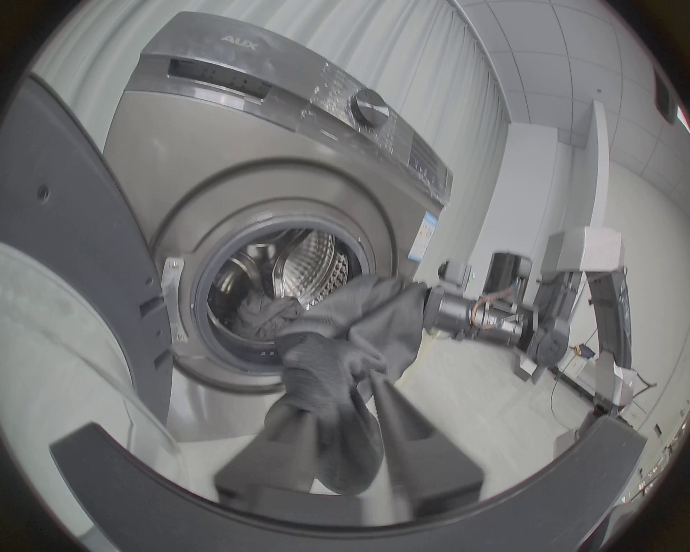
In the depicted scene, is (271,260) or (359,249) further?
(271,260)

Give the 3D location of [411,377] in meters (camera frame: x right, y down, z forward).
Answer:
(0.358, 0.541, 0.878)

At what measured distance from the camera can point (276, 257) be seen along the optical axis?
0.52 metres

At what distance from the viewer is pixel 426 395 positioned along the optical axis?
0.78m

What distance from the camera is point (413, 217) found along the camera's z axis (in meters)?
0.36

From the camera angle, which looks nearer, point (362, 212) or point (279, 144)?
point (279, 144)

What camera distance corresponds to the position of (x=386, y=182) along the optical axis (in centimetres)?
28.0

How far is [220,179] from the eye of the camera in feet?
0.55

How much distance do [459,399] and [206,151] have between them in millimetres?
1281

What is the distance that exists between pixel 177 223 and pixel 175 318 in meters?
0.13

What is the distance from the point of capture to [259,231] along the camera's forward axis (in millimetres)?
216

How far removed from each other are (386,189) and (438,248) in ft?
4.76

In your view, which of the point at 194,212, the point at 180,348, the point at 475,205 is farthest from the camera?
the point at 475,205

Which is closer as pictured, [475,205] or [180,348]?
[180,348]

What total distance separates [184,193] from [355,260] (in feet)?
0.90

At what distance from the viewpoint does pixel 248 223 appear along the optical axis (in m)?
0.21

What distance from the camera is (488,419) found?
26.04 inches

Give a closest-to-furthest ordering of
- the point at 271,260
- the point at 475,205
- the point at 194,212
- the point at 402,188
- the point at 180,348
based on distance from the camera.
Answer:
1. the point at 194,212
2. the point at 180,348
3. the point at 402,188
4. the point at 271,260
5. the point at 475,205

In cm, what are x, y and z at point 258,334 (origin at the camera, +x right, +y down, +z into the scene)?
(-19.6, 13.5, 39.4)

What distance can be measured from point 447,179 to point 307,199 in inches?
13.39

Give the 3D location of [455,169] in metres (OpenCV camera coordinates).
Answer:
(0.887, -0.841, 1.224)

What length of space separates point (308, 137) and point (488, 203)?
261.1 cm

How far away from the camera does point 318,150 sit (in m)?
0.20
